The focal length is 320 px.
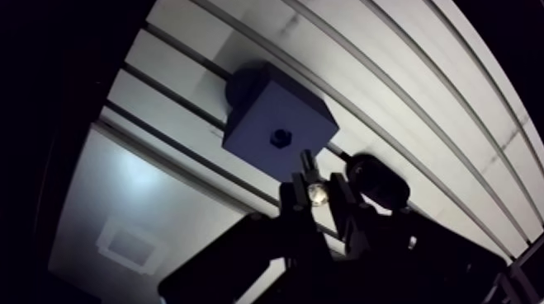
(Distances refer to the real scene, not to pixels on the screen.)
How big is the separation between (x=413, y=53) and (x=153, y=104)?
0.947ft

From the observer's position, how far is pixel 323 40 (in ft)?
0.989

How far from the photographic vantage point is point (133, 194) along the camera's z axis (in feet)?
1.196

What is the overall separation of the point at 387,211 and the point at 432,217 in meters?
0.092

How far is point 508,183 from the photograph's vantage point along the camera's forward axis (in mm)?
406

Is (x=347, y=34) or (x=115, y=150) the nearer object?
(x=347, y=34)

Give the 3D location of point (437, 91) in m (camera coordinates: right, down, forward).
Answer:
(0.195, -0.071, 0.331)

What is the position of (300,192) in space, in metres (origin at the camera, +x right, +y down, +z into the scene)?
(0.014, 0.019, 0.152)

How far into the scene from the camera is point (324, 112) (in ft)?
0.926

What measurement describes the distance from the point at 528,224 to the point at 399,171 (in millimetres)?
377

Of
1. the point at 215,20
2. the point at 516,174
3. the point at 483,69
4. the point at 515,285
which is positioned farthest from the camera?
the point at 515,285

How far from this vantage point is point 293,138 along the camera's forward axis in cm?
27.4

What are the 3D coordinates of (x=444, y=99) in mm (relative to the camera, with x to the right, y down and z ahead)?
(207, -63, 336)

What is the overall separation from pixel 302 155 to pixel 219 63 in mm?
155

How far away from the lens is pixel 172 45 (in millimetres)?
299

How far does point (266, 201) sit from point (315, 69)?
0.174m

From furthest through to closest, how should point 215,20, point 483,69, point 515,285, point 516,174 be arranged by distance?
point 515,285 > point 516,174 > point 483,69 > point 215,20

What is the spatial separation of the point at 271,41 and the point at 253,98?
72 millimetres

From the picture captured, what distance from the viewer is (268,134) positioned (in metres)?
0.271

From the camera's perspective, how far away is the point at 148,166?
1.137ft

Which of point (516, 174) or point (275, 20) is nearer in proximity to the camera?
point (275, 20)

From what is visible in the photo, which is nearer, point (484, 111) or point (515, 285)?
point (484, 111)

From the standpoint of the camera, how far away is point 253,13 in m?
0.285
